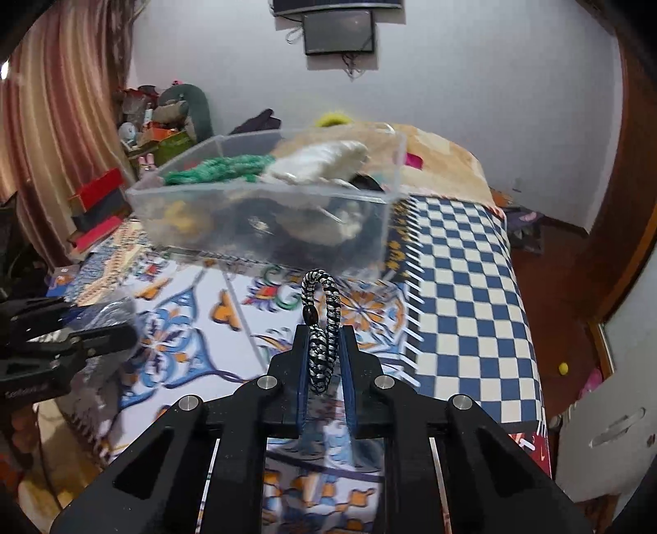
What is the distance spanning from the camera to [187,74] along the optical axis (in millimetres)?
1244

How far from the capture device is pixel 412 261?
199 mm

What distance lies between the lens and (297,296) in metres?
0.181

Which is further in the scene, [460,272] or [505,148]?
[505,148]

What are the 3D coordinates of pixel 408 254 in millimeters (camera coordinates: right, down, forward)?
(73, -15, 206)

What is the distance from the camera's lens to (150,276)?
21.6 centimetres

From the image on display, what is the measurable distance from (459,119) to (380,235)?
1.568 metres

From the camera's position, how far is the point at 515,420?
9.7 cm

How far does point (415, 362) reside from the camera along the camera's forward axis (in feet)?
0.455

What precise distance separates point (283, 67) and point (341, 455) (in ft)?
5.768

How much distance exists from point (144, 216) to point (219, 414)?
0.243 meters

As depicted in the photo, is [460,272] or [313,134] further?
[313,134]

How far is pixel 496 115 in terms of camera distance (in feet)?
3.439

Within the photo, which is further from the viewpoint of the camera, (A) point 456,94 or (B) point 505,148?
(B) point 505,148

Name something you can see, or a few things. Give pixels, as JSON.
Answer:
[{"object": "screen", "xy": [338, 37]}]

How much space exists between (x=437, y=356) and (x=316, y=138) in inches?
10.04

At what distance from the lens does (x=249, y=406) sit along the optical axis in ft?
0.211

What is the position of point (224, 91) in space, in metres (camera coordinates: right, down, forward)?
(-0.670, -1.254, 1.338)
